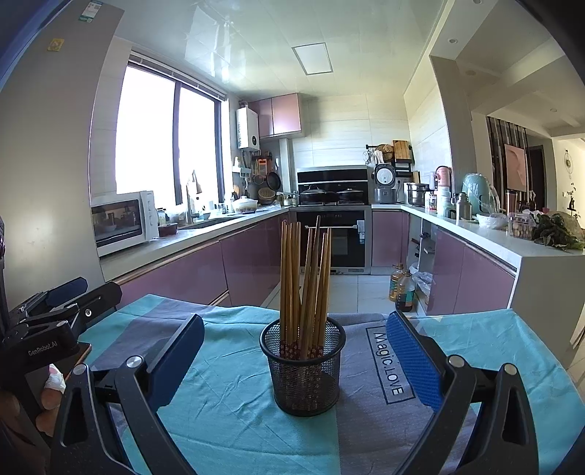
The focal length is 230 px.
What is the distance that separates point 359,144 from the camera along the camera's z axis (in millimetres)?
2609

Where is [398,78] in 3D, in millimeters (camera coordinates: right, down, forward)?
(1187, -1982, 1763)

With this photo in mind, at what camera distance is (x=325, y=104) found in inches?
100.10

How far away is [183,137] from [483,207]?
255.6 cm

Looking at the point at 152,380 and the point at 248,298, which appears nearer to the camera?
the point at 152,380

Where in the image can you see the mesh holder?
[303, 369]

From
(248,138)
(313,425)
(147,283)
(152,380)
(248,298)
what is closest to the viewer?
(152,380)

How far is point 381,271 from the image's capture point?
2437 millimetres

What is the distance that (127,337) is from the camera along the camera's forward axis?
33.8 cm

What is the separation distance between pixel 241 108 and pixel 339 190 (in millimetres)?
1576

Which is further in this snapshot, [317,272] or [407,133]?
[407,133]

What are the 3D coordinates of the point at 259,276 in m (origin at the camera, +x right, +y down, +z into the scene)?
(-0.277, 0.194, 1.785)

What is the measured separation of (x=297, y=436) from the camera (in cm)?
18.2

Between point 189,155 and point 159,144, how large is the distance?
42.8cm

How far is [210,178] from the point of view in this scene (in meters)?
2.24

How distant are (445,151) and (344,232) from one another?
1391 mm

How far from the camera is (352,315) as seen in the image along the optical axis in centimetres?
40.1

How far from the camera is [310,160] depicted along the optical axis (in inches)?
111.16
